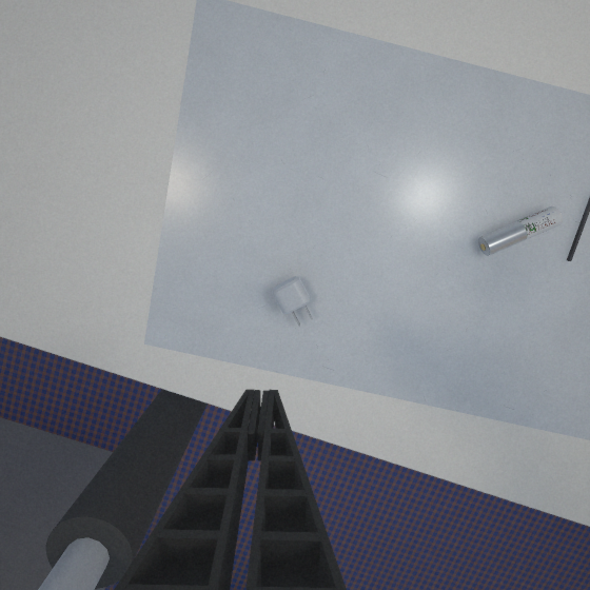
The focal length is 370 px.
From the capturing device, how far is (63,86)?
31.0 centimetres

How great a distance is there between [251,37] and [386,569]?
170.8 cm

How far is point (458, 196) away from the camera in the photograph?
327mm

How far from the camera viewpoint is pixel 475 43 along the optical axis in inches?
11.91

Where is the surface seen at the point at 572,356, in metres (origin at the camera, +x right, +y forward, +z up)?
(0.269, 0.358, -0.060)

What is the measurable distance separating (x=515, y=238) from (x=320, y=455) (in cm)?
116.3

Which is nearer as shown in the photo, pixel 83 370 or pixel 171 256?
pixel 171 256

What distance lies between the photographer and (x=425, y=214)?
13.00 inches

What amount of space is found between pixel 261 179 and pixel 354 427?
257mm

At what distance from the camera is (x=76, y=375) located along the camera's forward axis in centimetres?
123.9

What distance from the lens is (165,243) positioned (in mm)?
336

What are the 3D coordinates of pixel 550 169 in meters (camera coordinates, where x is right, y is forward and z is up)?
(0.223, 0.322, 0.110)

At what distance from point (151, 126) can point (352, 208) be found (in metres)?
0.19

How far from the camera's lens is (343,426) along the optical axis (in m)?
0.38

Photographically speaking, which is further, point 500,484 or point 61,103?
point 500,484

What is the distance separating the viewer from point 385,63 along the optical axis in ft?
1.00

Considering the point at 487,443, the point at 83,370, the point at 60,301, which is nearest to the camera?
the point at 60,301
